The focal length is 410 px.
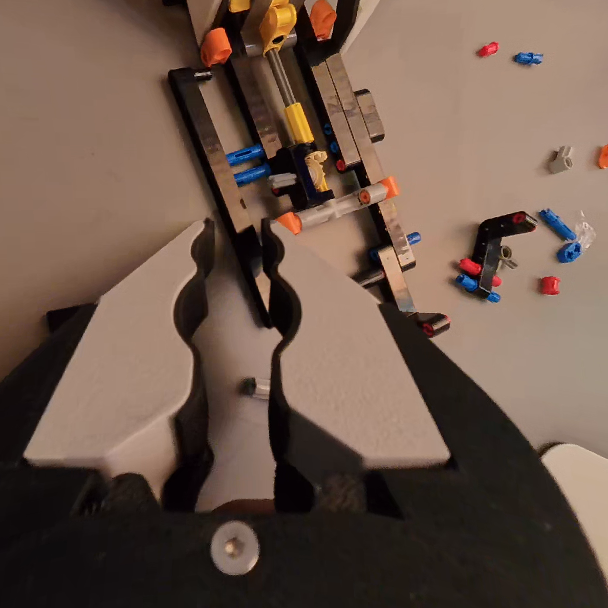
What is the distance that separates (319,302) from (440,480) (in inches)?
1.67

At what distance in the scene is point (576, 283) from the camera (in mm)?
254

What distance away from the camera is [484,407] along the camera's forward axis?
80 mm

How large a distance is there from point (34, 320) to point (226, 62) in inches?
4.70

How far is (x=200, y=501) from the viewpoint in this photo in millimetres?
145

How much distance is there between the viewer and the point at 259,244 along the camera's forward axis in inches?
6.11

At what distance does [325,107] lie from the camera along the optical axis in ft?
0.54

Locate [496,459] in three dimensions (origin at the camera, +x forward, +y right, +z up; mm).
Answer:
(72, 28, -23)

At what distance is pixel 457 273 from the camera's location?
212mm

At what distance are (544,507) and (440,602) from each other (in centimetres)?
2.4

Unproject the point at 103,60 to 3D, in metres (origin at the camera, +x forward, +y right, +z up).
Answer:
(0.132, -0.074, 0.089)

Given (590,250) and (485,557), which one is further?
(590,250)

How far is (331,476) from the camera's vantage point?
0.242ft

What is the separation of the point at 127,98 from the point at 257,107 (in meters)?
0.05

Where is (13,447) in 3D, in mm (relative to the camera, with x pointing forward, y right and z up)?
(60, -46, -22)

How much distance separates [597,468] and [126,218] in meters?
0.26

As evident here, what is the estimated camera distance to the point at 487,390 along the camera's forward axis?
21.6 centimetres

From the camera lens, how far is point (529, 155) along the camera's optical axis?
0.24 m

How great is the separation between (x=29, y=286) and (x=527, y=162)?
25.2 cm
